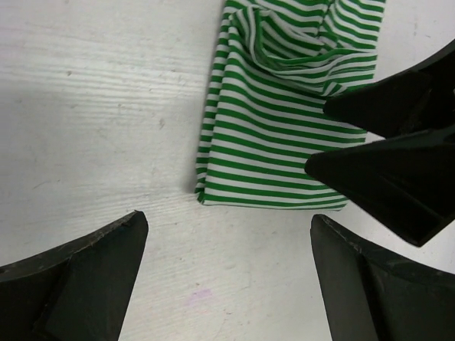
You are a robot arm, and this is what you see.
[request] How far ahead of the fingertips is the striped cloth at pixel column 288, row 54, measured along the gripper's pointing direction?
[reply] Ignoring sideways offset, the striped cloth at pixel column 288, row 54 is ahead of the fingertips along the gripper's axis by 178 mm.
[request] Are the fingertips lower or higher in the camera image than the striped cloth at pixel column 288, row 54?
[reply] The fingertips are lower in the camera image.
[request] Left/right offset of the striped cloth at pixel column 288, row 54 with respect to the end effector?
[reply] In the left-right direction, the striped cloth at pixel column 288, row 54 is displaced from the claw by 49 mm right.
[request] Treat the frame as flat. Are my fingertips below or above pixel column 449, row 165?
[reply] In the frame, the fingertips are below pixel column 449, row 165.
